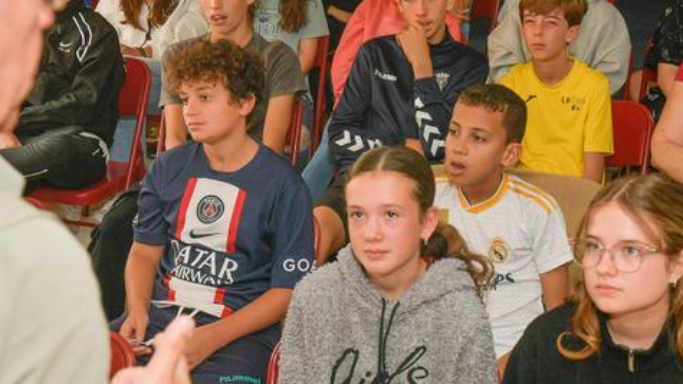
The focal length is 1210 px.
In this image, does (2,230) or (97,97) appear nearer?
(2,230)

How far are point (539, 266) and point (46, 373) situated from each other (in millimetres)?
2495

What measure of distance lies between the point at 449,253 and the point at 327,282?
30 centimetres

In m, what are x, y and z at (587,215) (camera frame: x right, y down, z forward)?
(0.50, 0.05, 2.45)

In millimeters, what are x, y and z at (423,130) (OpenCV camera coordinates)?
(291, -219, 4298)

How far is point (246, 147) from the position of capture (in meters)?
3.37

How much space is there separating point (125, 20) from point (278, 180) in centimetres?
287

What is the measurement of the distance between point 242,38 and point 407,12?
2.11ft

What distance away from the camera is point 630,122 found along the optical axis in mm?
4348

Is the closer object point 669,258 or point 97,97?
point 669,258

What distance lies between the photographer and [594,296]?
7.64 ft

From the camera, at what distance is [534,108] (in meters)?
4.24

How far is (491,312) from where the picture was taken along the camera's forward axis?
10.8 feet

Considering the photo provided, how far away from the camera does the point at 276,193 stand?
10.7 ft

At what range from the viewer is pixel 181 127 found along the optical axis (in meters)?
4.32

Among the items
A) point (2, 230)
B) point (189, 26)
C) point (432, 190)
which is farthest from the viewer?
point (189, 26)

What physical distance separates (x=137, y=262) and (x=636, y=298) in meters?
1.55

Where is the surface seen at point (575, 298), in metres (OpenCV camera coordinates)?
(0.47, 0.21, 2.44)

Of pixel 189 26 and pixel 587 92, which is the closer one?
pixel 587 92

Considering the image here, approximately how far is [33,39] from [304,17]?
453cm

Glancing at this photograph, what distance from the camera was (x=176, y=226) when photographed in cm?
334

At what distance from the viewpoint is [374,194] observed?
2.70 m

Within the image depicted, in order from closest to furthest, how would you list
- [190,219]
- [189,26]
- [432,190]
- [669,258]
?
1. [669,258]
2. [432,190]
3. [190,219]
4. [189,26]
